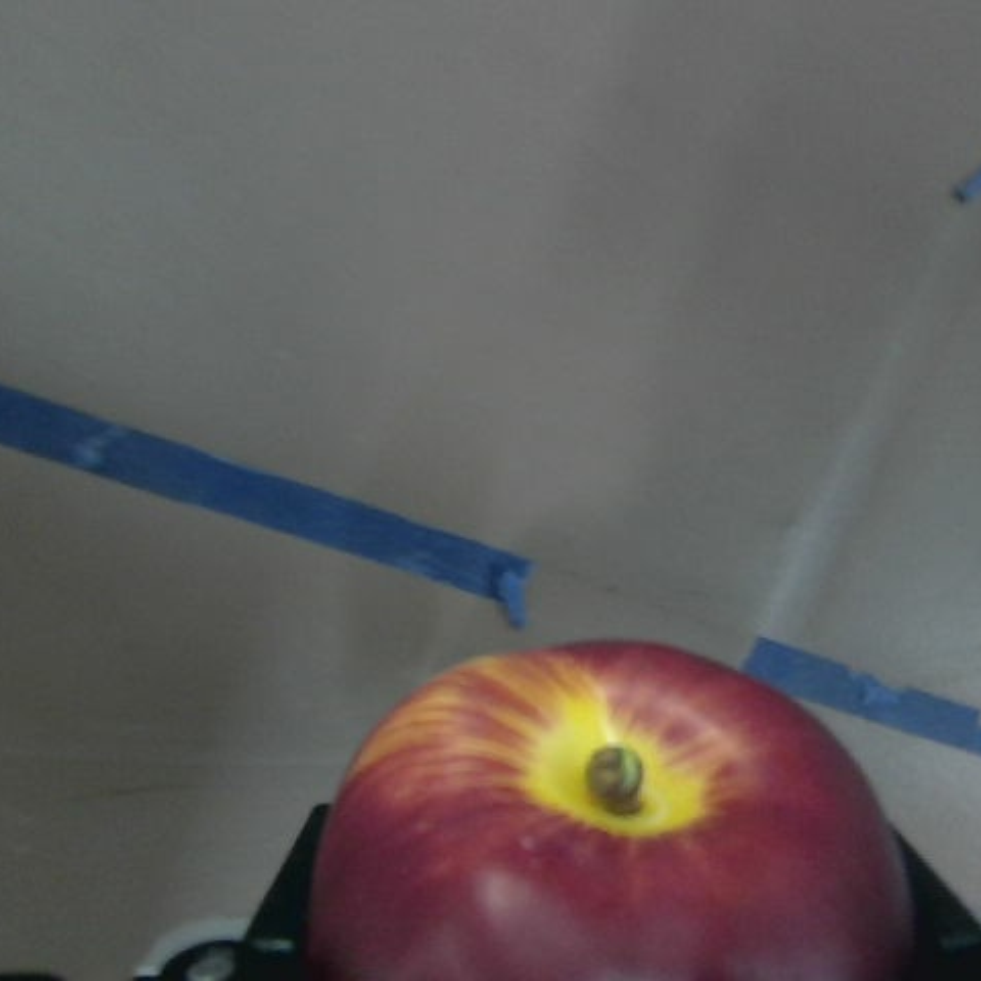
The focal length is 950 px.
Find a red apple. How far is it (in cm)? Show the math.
Pixel: (605, 808)
Endpoints: (332, 811), (879, 811)
Size in pixels = 879 - 332 = 547 px
True size: about 7.5 cm
Distance from the camera = focal length * true size / size in pixels = 950 * 7.5 / 547 = 13.0 cm
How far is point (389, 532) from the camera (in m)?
0.158
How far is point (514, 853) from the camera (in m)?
0.114
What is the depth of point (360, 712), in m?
0.166
